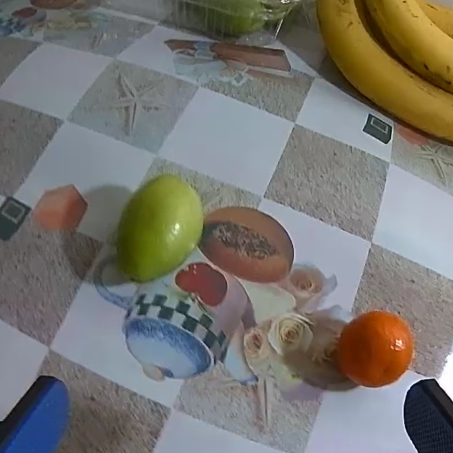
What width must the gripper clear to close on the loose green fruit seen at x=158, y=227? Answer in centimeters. 5.1 cm
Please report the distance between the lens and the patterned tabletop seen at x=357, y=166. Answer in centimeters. 24.2 cm
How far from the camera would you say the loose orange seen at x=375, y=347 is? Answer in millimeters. 169 mm
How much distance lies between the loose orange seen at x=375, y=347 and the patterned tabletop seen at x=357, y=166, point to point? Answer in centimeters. 12.3 cm
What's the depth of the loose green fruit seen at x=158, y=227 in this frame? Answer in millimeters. 177 mm
